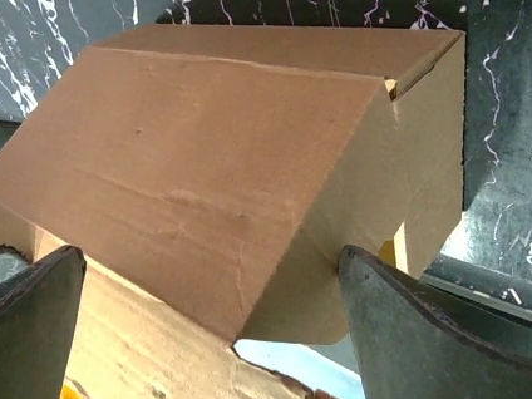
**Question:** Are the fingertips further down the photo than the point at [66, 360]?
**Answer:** no

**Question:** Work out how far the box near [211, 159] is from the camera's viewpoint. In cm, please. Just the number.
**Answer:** 16.4

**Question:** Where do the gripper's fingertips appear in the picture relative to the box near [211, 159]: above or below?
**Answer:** below

